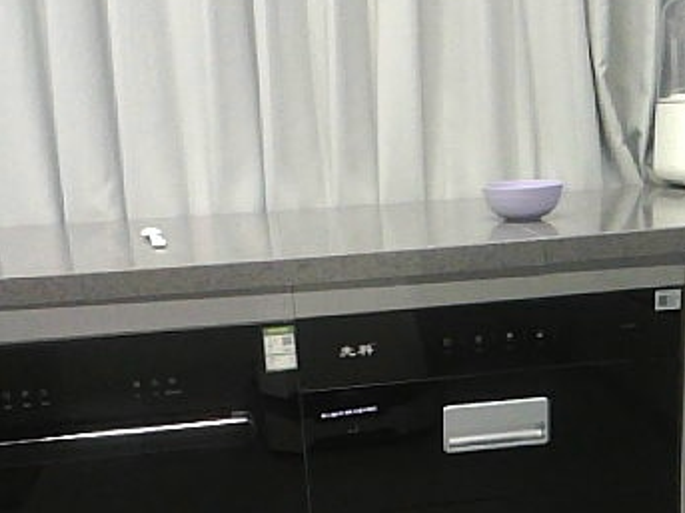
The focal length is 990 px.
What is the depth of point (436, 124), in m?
2.005
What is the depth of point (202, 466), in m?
1.450
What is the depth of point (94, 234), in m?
1.735
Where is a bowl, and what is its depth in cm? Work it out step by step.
Pixel: (520, 200)
Edges: (488, 200), (558, 200)
Size in pixels = 558 - 488 = 70 px
Real size: about 11.1 cm
Distance from the camera = focal length * real size / size in pixels = 990 * 11.1 / 70 = 157.0 cm
